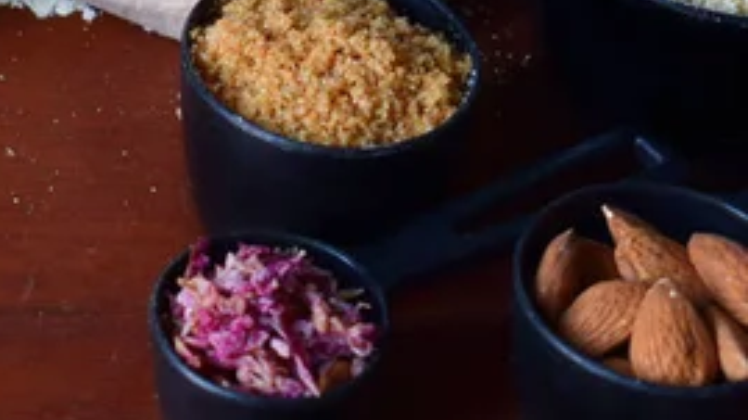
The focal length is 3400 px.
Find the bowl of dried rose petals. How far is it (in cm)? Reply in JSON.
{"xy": [268, 360], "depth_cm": 68.5}
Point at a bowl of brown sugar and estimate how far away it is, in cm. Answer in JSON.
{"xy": [323, 98], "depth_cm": 72.7}
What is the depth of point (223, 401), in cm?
68.1
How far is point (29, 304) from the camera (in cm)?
74.5
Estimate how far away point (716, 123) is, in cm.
74.5
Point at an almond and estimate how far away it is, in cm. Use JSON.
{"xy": [674, 340], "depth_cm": 67.6}
